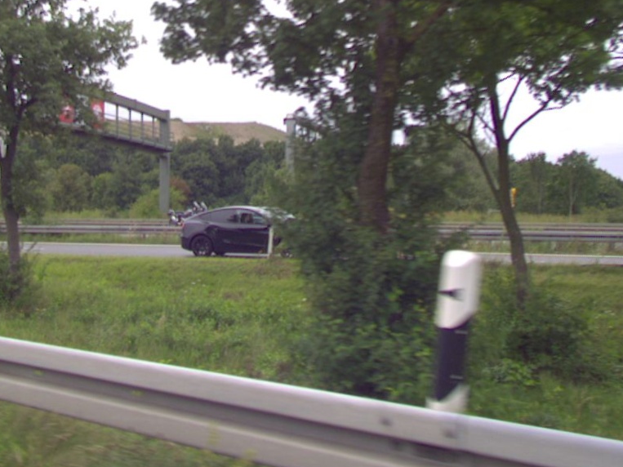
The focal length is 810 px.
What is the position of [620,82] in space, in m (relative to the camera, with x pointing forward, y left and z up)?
(8.15, -2.84, 1.39)

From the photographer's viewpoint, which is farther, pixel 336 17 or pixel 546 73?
pixel 546 73

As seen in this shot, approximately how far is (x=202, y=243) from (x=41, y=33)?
10.8m

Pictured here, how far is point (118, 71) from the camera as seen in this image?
62.9ft

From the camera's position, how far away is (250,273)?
21761mm

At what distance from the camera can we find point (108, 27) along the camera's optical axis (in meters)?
19.0

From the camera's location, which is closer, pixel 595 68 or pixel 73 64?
pixel 595 68

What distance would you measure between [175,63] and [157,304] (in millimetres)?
11800

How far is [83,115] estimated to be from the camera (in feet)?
58.4

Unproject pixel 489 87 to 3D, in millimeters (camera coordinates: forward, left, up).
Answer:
(6831, -1399, 1150)

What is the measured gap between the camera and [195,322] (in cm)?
1747

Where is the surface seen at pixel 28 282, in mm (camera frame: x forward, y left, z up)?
(17897, 6424, -1125)

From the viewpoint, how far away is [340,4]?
6.20 m

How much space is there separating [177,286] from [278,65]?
14854 mm

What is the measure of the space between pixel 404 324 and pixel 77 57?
9395 mm

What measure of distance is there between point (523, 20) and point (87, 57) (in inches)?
509

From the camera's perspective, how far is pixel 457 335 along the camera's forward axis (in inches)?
680

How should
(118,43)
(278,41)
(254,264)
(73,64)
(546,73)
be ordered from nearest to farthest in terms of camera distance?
(278,41)
(546,73)
(73,64)
(118,43)
(254,264)

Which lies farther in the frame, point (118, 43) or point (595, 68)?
point (118, 43)

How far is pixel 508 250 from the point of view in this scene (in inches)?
1210

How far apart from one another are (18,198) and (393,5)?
43.9 ft

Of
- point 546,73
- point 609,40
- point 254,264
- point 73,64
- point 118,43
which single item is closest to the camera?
point 609,40

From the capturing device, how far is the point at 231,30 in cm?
652
